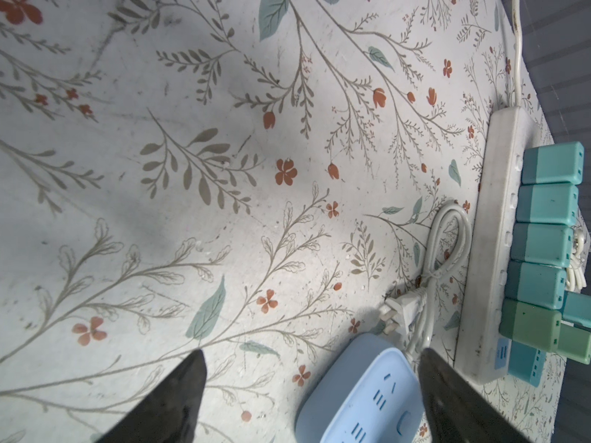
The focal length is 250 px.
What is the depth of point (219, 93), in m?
0.138
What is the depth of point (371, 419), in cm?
18.1
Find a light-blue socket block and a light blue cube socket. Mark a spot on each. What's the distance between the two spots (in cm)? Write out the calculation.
Light-blue socket block: at (534, 282), depth ≈ 27.2 cm
Light blue cube socket: at (553, 163), depth ≈ 27.3 cm
Gap across the image ≈ 12.4 cm
Depth gap = 27.3 − 27.2 = 0.1 cm
Distance = √(gap across the image² + depth gap²) = √(12.4² + 0.1²) = 12.4 cm
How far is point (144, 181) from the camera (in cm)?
12.2
